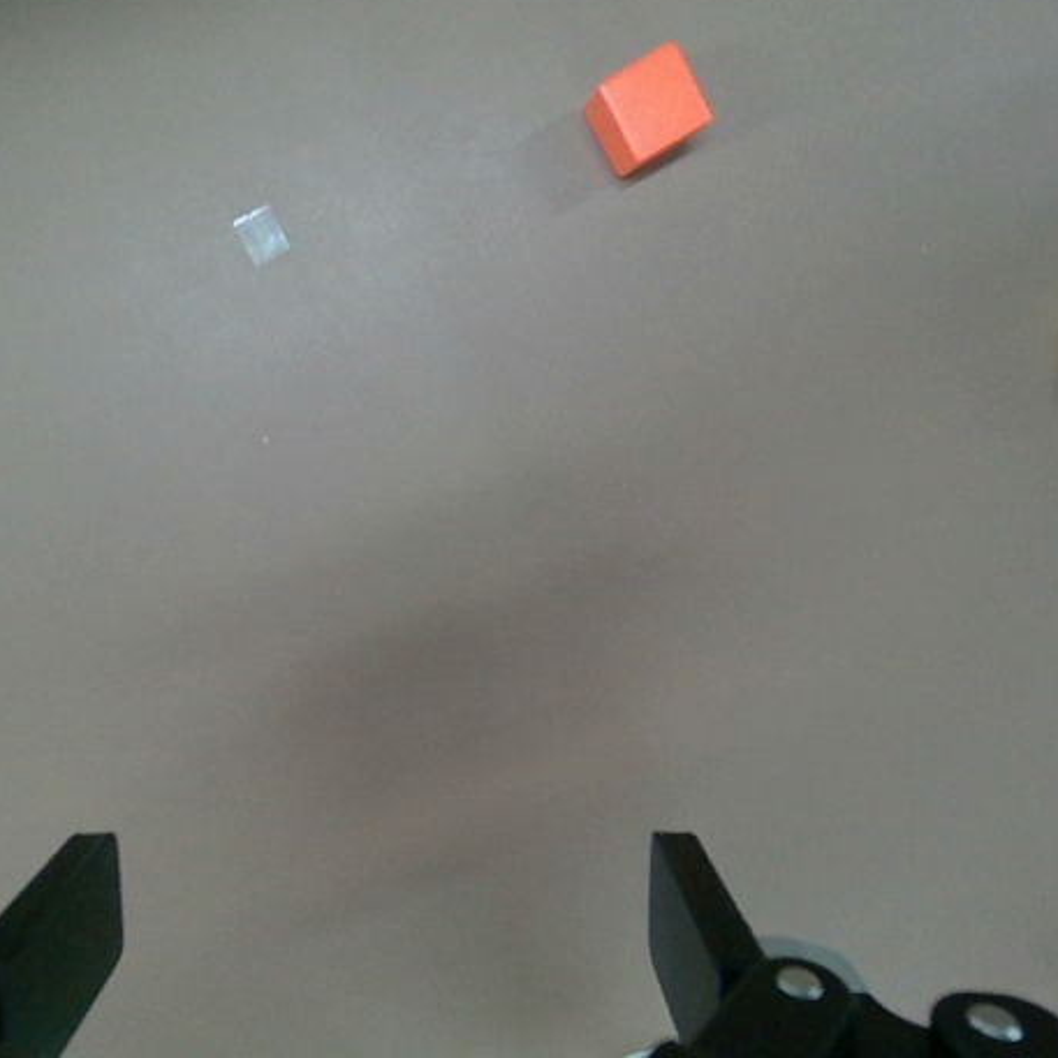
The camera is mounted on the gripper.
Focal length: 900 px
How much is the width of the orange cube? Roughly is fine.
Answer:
Approximately 6 centimeters
